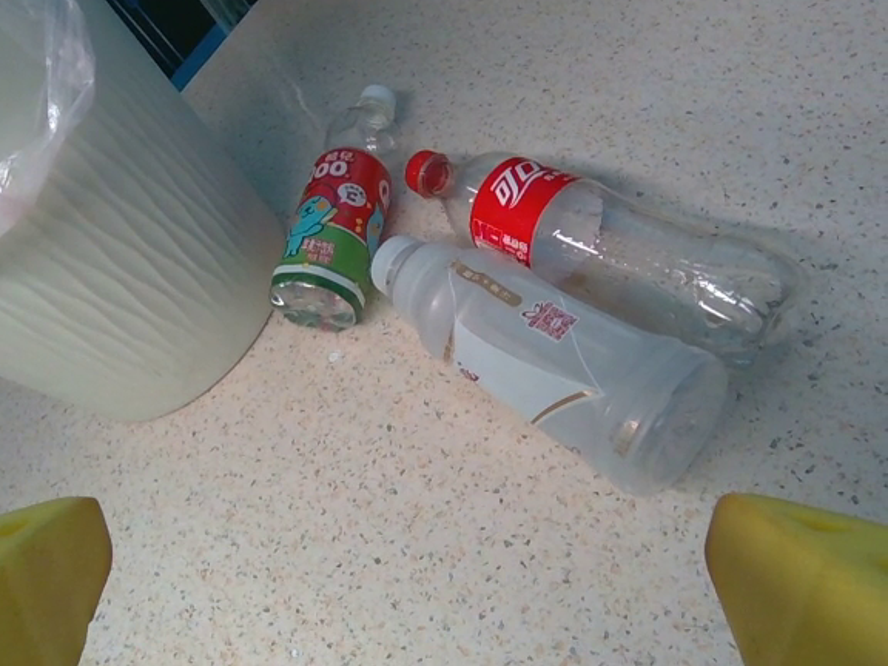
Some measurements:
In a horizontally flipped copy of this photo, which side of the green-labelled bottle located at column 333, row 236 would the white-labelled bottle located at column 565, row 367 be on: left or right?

left

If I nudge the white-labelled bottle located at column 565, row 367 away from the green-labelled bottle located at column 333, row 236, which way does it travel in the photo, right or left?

right

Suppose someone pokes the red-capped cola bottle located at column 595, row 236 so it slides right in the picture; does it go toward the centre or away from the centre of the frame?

away from the centre

